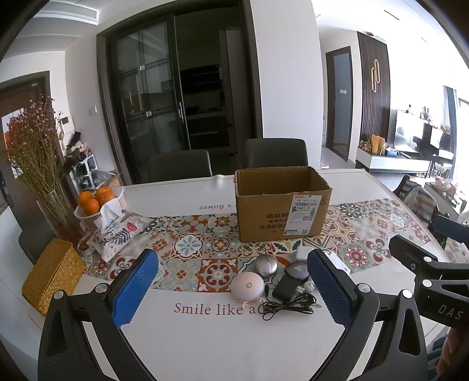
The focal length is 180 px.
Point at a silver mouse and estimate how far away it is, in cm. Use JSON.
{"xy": [266, 263], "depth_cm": 39.2}
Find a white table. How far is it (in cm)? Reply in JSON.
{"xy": [223, 337], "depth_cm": 27.7}
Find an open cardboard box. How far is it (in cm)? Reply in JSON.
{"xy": [283, 202], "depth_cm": 41.3}
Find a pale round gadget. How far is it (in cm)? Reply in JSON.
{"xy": [248, 286], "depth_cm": 34.3}
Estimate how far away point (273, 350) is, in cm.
24.2
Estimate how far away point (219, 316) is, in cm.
31.9
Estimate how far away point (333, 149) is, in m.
3.39
